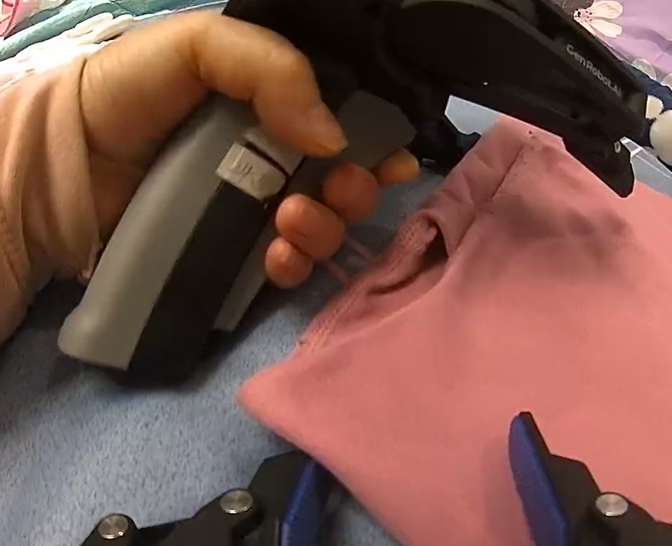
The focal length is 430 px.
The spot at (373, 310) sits 5.4 in from the camera.
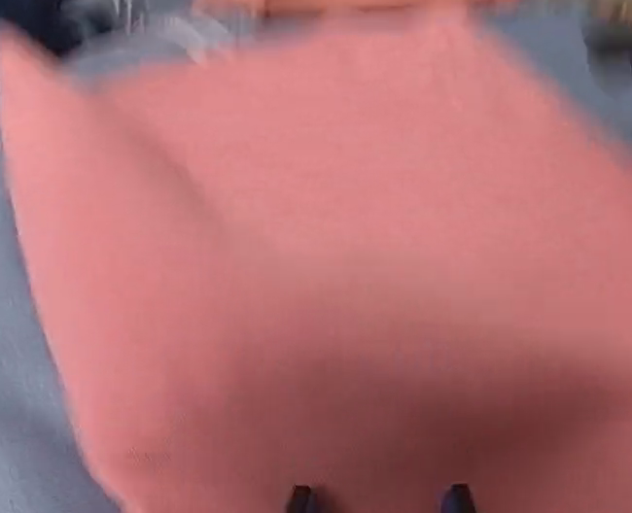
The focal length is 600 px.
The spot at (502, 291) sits 5.9 in from the camera.
